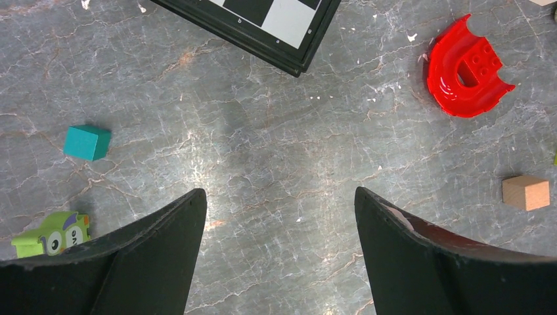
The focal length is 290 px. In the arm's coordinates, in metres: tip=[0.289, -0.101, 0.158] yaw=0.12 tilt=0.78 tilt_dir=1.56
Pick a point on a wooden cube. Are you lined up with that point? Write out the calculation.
Wooden cube: pixel (525, 188)
Going straight down, the gripper lands at: (262, 160)
Offset right in the picture ≈ 0.287 m
Offset up in the picture ≈ -0.035 m
Picture right, in the arm's axes = (cos(yaw), sin(yaw)) = (cos(0.12), sin(0.12)) = (0.993, 0.120)
Picture up, in the arm's axes = (-sin(yaw), cos(yaw)) = (-0.120, 0.993)
Move = offset right * picture right + offset up * picture up = 0.287 * (0.993, 0.120) + (-0.035) * (-0.120, 0.993) = (0.289, 0.000) m
New position = tip + move = (0.289, -0.101) + (0.289, 0.000) = (0.578, -0.101) m
Distance to move = sqrt(0.289^2 + 0.000^2) = 0.289 m
Lined up (within 0.02 m)? 0.289 >= 0.02, so no
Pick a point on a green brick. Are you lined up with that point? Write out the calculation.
Green brick: pixel (87, 138)
Going straight down, the gripper lands at: (262, 160)
Offset right in the picture ≈ -0.154 m
Offset up in the picture ≈ 0.026 m
Picture right, in the arm's axes = (cos(yaw), sin(yaw)) = (cos(0.12), sin(0.12)) = (0.993, 0.120)
Picture up, in the arm's axes = (-sin(yaw), cos(yaw)) = (-0.120, 0.993)
Move = offset right * picture right + offset up * picture up = -0.154 * (0.993, 0.120) + 0.026 * (-0.120, 0.993) = (-0.156, 0.007) m
New position = tip + move = (0.289, -0.101) + (-0.156, 0.007) = (0.133, -0.094) m
Distance to move = sqrt((-0.156)^2 + 0.007^2) = 0.156 m
Lined up (within 0.02 m)? 0.156 >= 0.02, so no
